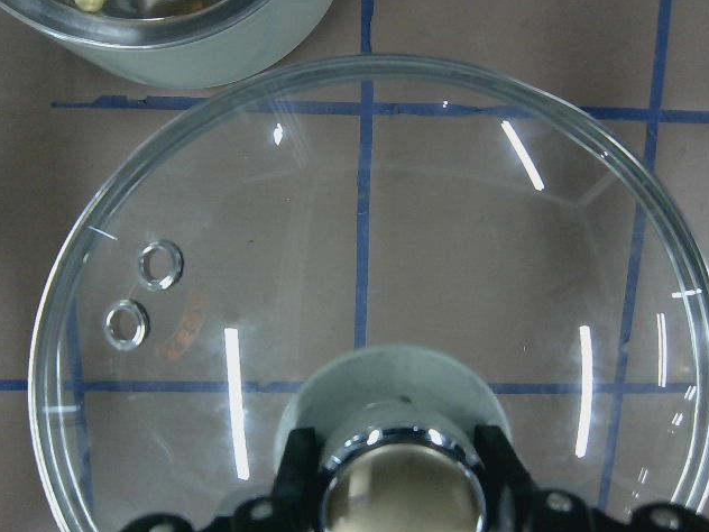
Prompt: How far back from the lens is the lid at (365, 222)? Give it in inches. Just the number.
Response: 17.1

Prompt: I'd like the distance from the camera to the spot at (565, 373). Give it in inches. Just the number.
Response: 18.2

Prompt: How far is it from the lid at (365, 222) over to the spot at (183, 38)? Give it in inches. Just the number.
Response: 8.0

